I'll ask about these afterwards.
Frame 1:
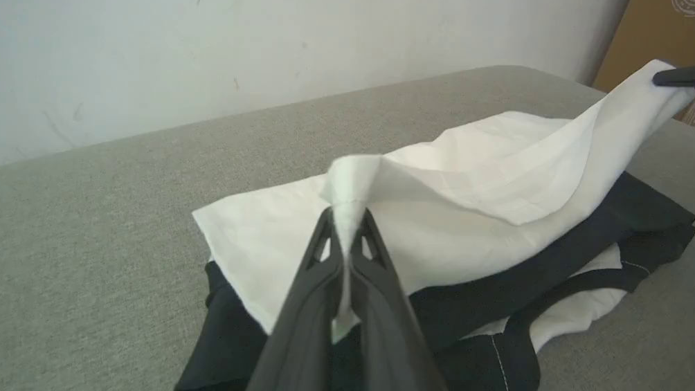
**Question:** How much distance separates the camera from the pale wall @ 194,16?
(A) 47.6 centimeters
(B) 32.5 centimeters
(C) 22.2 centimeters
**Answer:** (A)

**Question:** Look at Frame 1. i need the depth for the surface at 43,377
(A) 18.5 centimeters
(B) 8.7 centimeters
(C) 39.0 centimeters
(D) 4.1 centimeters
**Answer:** (A)

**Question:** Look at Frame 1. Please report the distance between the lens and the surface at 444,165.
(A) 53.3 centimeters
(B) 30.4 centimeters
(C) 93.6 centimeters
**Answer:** (B)

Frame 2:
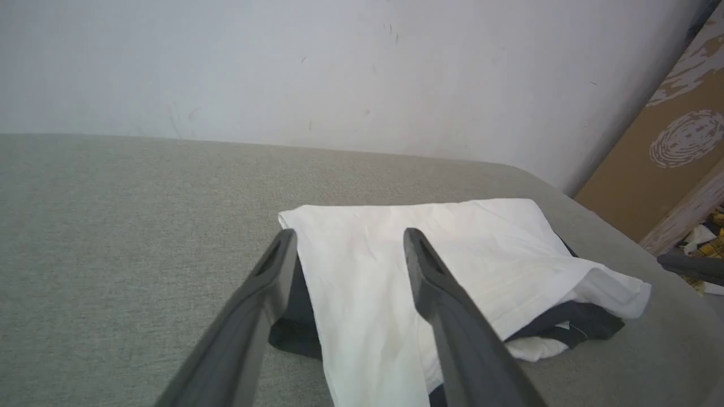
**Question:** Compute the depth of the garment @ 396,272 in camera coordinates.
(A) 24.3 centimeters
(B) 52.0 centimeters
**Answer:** (A)

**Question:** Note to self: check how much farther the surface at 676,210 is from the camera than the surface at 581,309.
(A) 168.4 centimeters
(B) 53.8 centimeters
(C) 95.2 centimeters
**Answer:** (B)

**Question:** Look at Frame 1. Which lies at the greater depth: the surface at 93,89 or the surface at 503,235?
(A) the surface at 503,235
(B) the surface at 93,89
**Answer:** (B)

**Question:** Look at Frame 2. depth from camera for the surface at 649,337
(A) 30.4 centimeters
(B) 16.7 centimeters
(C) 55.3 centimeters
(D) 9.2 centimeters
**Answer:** (A)

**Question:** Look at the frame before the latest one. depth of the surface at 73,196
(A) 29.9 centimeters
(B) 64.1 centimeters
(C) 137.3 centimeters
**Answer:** (A)

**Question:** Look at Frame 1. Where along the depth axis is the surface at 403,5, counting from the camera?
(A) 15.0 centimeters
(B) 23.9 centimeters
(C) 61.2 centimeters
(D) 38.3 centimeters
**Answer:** (C)

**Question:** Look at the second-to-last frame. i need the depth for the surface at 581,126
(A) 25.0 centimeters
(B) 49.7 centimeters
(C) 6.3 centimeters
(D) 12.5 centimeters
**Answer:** (A)

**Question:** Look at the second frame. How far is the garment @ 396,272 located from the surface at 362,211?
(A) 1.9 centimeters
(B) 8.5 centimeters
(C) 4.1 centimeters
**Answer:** (B)

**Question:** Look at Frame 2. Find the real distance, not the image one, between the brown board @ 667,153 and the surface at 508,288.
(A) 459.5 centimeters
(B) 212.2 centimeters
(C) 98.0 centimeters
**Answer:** (C)

